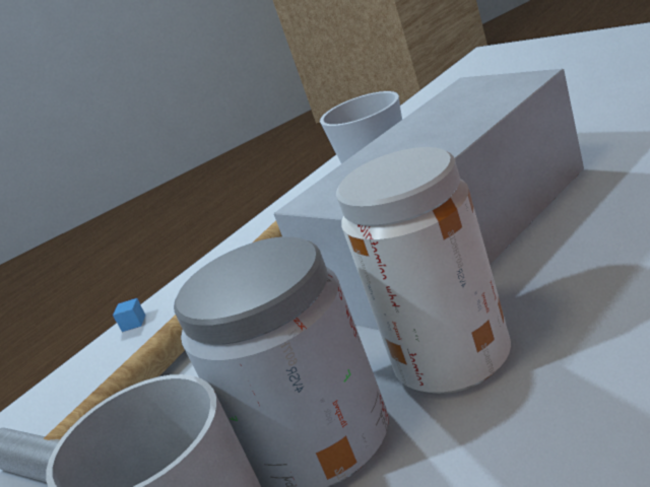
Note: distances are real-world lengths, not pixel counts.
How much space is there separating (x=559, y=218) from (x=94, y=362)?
1.243 ft

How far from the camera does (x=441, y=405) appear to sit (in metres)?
0.429

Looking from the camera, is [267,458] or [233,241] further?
[233,241]

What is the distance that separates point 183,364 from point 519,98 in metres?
0.316

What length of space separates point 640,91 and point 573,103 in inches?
2.43

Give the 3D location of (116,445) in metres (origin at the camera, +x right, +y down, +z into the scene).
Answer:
(-0.108, 0.105, 0.393)

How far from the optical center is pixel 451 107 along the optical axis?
59.8 centimetres

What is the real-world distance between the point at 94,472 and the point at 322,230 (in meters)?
0.204

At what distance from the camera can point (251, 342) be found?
359mm

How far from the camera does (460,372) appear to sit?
1.384 ft

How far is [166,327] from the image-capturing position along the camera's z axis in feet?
1.863

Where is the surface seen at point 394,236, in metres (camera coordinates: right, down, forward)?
(0.035, -0.003, 0.387)

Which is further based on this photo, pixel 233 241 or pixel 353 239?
pixel 233 241

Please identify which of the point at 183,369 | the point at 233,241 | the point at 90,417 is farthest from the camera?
the point at 233,241

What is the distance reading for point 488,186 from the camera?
0.533 metres

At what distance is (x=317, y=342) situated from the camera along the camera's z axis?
1.204ft

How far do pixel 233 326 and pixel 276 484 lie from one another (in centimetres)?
9.8

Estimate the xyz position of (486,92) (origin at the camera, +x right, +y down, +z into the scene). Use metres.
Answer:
(0.127, -0.118, 0.600)

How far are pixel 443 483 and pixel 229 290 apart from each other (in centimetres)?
14.2

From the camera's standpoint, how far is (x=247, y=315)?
35.3 cm

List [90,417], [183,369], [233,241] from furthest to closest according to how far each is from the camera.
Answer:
[233,241] → [183,369] → [90,417]

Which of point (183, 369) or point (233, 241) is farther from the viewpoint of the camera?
point (233, 241)

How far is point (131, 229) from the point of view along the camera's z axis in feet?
9.207
